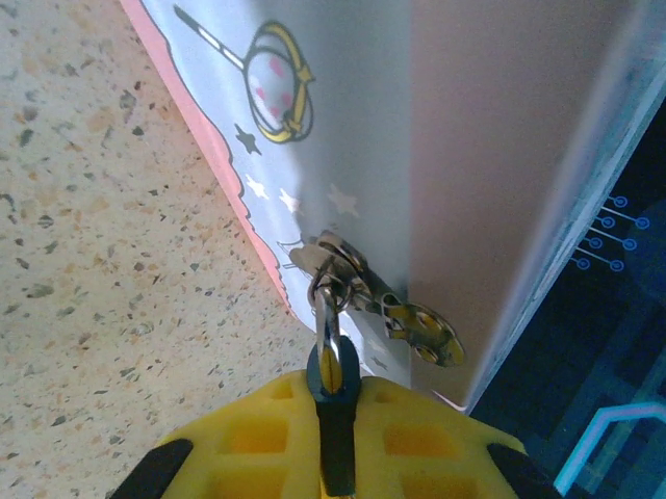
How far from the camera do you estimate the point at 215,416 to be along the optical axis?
0.232 feet

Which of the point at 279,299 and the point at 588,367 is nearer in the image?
the point at 279,299

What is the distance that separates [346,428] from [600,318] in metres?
0.646

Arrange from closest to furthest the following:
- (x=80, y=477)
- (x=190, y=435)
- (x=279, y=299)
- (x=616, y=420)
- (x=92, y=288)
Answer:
(x=190, y=435), (x=92, y=288), (x=80, y=477), (x=279, y=299), (x=616, y=420)

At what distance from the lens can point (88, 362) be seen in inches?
3.84

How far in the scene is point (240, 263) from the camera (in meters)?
0.125

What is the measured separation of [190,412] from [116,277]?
0.071 metres

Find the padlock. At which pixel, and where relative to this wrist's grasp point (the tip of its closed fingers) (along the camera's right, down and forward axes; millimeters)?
[336, 387], offset (-1, -7, -14)

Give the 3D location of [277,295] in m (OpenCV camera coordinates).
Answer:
(-0.021, 0.017, 0.150)

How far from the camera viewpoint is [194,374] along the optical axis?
0.133 m

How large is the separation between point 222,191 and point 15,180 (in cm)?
4.5

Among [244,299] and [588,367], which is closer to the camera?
[244,299]

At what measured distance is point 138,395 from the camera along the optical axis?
11.7cm

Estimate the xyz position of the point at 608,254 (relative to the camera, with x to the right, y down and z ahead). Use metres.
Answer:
(0.414, 0.008, 0.602)

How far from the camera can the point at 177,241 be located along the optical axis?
0.333 feet

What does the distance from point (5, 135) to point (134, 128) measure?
21mm

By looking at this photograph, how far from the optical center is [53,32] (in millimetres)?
63

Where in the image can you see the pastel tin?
(343, 125)

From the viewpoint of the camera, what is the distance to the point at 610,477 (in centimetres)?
54.0
